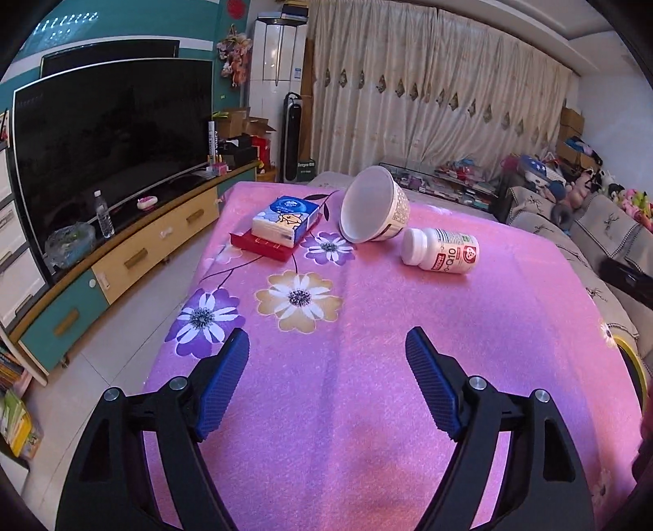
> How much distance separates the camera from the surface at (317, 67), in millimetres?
About 2063 mm
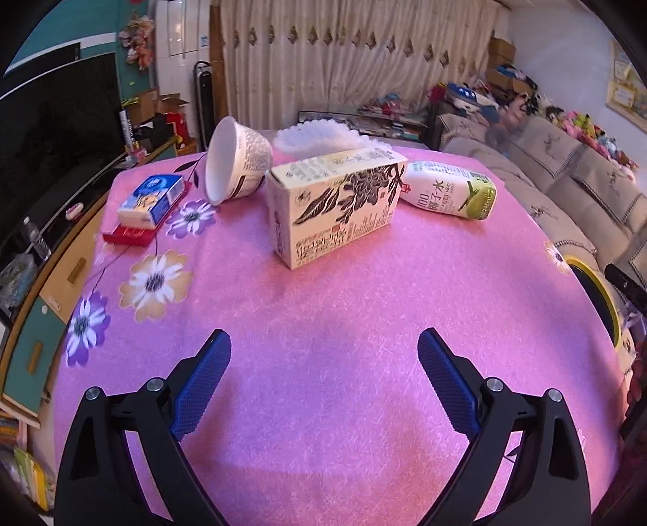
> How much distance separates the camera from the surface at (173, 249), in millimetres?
About 199 mm
